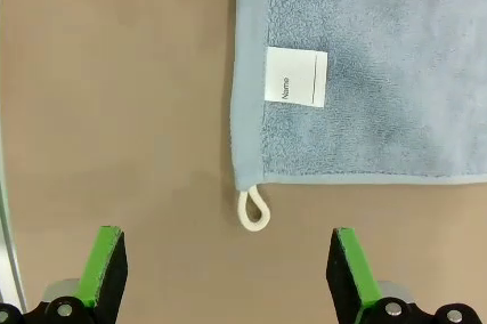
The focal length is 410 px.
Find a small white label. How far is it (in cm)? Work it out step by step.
Position in the image: (295, 77)
Edge pixels: (265, 74), (325, 80)
Size in pixels = √((325 - 265)² + (80 - 74)²) = 60 px
True size ≈ 3.6 cm
Depth = focal length · true size / size in pixels = 410 · 3.6 / 60 = 24.6 cm
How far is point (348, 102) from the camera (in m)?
0.239
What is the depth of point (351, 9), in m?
0.221
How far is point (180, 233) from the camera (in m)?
0.254
